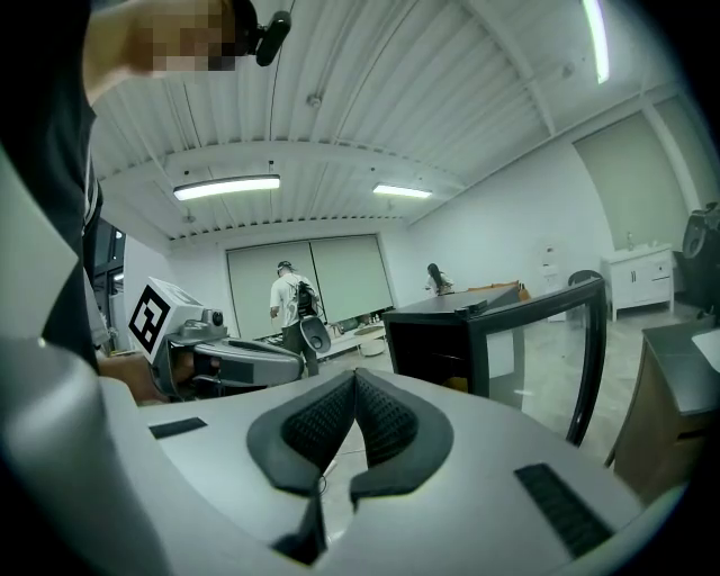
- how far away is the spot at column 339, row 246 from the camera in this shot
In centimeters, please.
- 401.7 centimeters
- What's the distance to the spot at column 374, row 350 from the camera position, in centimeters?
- 320.7 centimeters
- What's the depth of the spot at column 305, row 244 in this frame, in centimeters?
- 367.4 centimeters
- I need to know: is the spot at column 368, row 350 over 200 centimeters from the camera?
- yep
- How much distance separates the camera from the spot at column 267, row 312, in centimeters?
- 324.1 centimeters
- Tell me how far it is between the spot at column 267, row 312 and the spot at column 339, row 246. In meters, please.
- 2.184 meters
